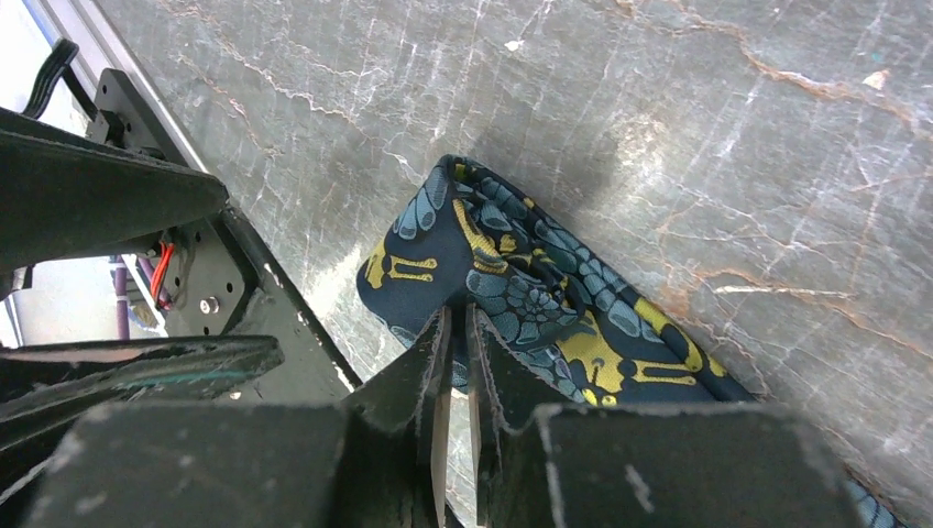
[INFO] axial distance tip to the patterned cloth at x=474, y=248: 0.011 meters
[INFO] the patterned cloth at x=474, y=248 offset from gripper (L/R): right: 0.005 meters
